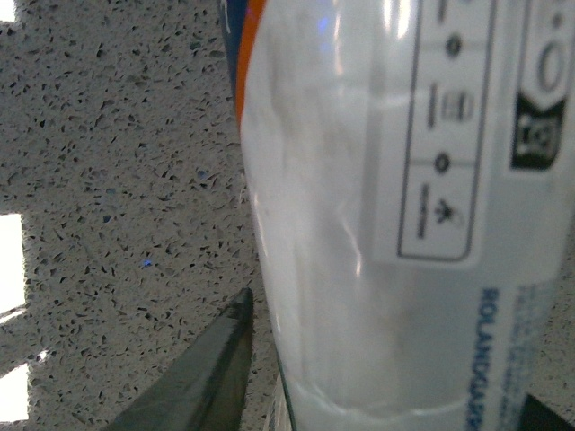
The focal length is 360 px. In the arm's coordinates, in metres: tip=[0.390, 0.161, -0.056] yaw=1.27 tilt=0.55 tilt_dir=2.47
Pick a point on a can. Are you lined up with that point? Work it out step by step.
Can: pixel (377, 224)
Spot straight below the gripper: (290, 279)
Error right in the picture: about -0.004 m
Error up in the picture: about 0.023 m
Picture right, in the arm's axes = (cos(yaw), sin(yaw)) = (cos(1.27), sin(1.27)) = (0.296, 0.955)
Picture up, in the arm's axes = (-sin(yaw), cos(yaw)) = (-0.955, 0.296)
Move = error right * picture right + error up * picture up = -0.004 * (0.296, 0.955) + 0.023 * (-0.955, 0.296) = (-0.023, 0.003) m
Target = tip + move = (0.390, 0.161) + (-0.023, 0.003) = (0.367, 0.164) m
Length of the move = sqrt((-0.023)^2 + 0.003^2) = 0.023 m
Lined up (within 0.02 m)? 0.023 >= 0.02, so no
